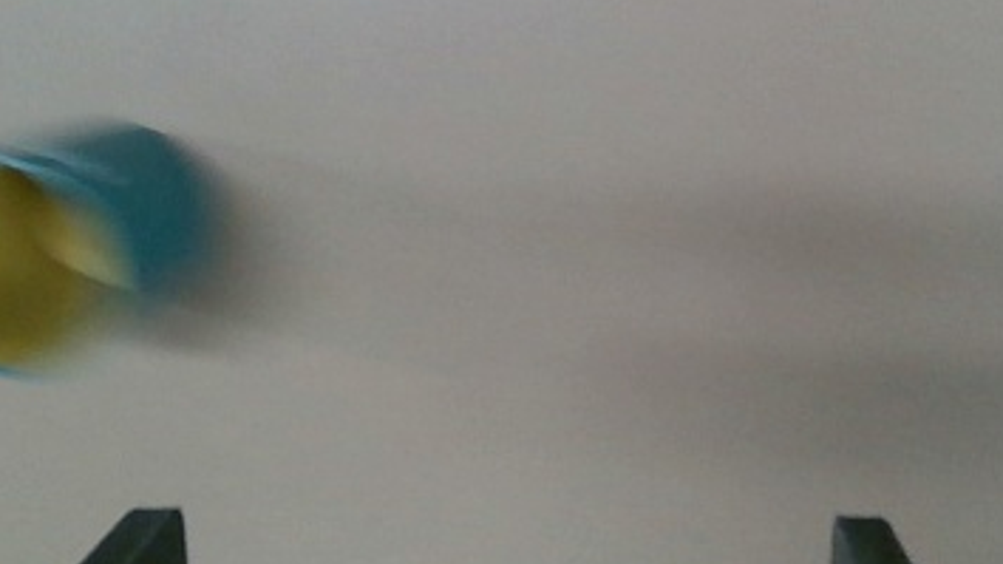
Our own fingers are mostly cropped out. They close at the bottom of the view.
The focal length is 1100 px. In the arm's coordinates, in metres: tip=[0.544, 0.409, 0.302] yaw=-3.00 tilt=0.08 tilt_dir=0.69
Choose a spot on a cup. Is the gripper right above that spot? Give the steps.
Cup: at (9, 247)
Where the gripper would land: (608, 168)
Gap right in the image ≈ -0.242 m
Gap up in the image ≈ -0.024 m
Image right, in the arm's axes = (cos(yaw), sin(yaw)) = (cos(-3.00), sin(-3.00)) = (-0.990, -0.141)
Image up, in the arm's axes = (-sin(yaw), cos(yaw)) = (0.141, -0.990)
Move = gap right × image right + gap up × image up = -0.242 × (-0.990, -0.141) + (-0.024) × (0.141, -0.990) = (0.236, 0.058) m
Target = tip + move = (0.544, 0.409) + (0.236, 0.058) = (0.780, 0.467) m
Length of the move = √(0.236² + 0.058²) = 0.243 m
Lined up (within 0.02 m)? 0.243 ≥ 0.02, so no
